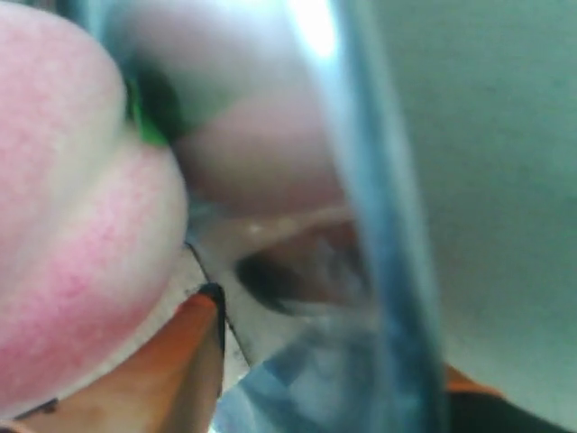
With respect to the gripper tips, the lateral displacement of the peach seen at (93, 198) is 4 centimetres to the left.
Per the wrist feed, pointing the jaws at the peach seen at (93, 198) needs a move up.
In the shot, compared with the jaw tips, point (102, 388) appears lower.
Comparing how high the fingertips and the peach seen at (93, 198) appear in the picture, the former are lower.
